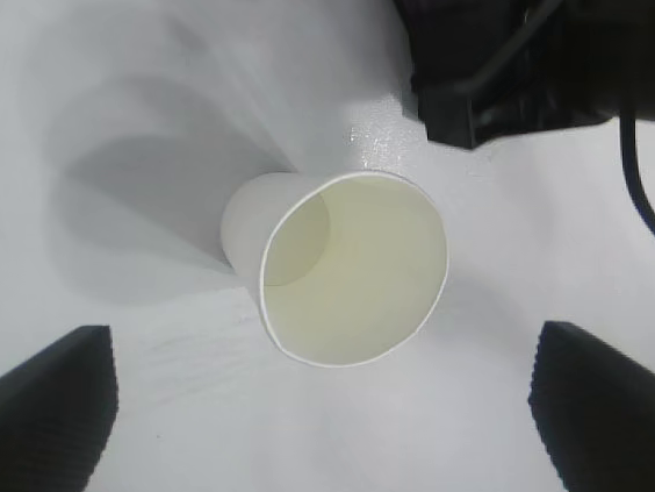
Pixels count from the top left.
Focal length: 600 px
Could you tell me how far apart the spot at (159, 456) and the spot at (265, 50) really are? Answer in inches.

Estimated: 6.8 inches.

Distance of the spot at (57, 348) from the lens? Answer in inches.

Close to 4.2 inches.

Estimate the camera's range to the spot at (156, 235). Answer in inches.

Somewhere near 9.3 inches.

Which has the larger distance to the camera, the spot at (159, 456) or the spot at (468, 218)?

The farther one is the spot at (468, 218).

